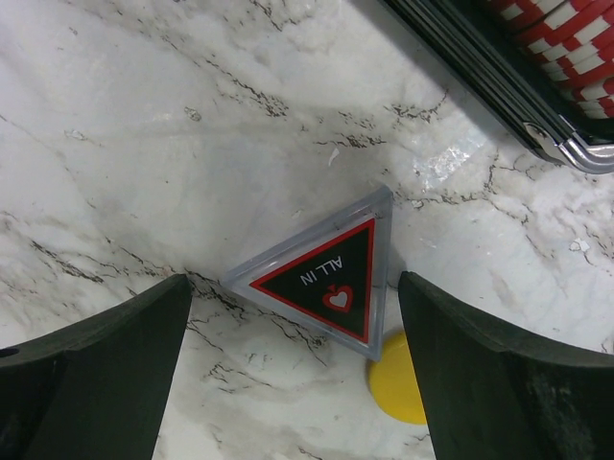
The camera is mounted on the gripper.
real distance the spot at column 539, row 100 to the spot at column 519, row 123: 1.6 cm
the spot at column 134, row 342 distance to camera: 10.1 cm
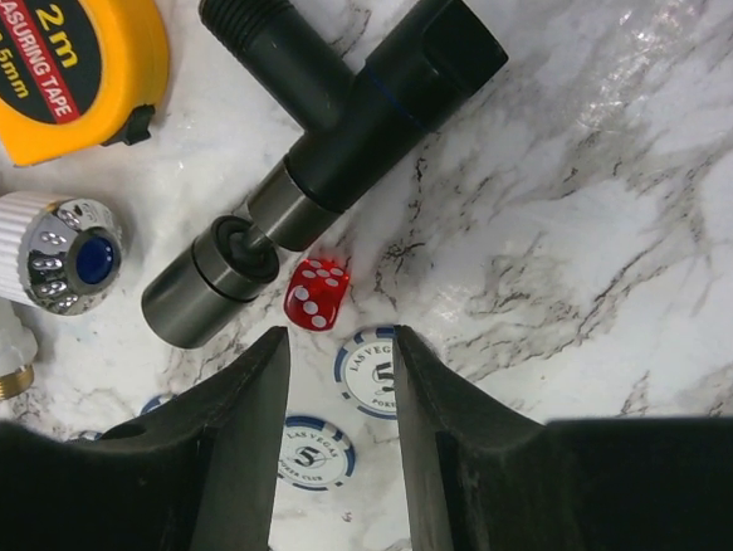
real distance the spot at column 572, row 144 to the spot at column 238, row 222: 10.1 cm
the spot at column 238, row 222 distance to camera: 15.3 cm
